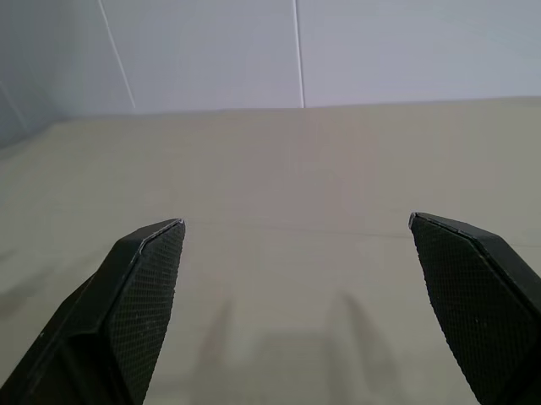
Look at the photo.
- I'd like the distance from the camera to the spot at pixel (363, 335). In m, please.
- About 0.183 m.
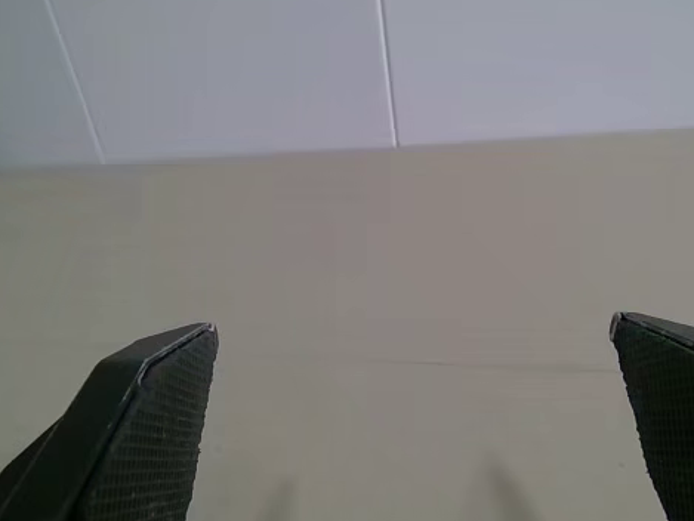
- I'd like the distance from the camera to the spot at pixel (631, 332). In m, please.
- About 0.092 m.
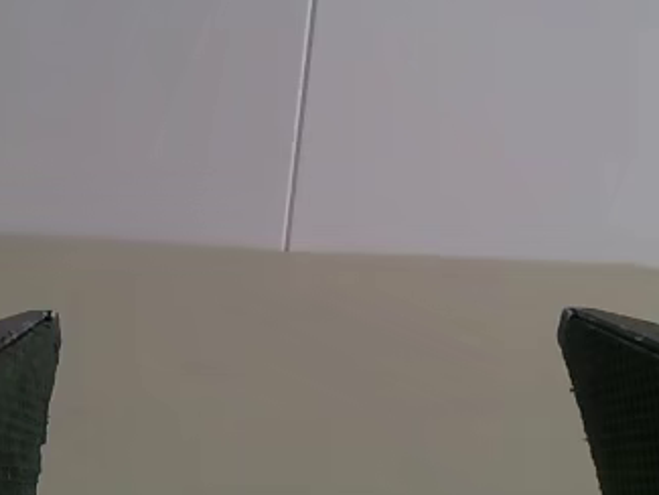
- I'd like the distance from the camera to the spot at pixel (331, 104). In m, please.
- About 0.671 m.
